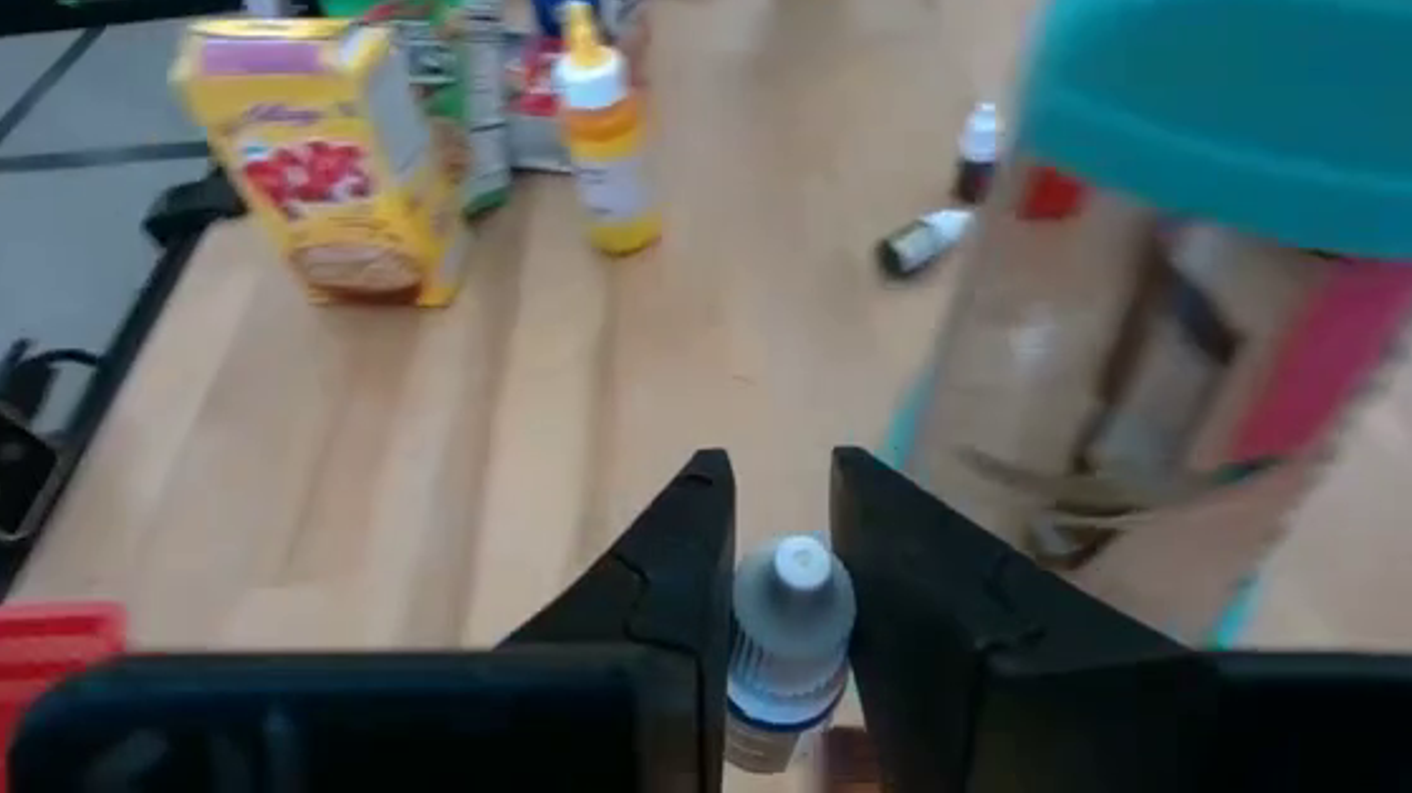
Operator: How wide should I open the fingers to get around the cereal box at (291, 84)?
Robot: 83 mm
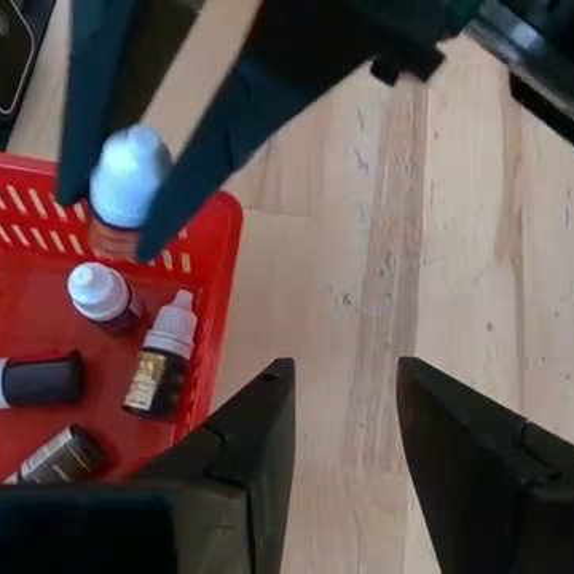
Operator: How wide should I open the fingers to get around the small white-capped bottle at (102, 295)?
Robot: 18 mm
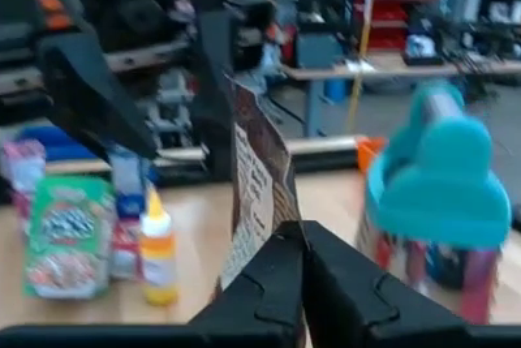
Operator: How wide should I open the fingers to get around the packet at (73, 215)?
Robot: 78 mm
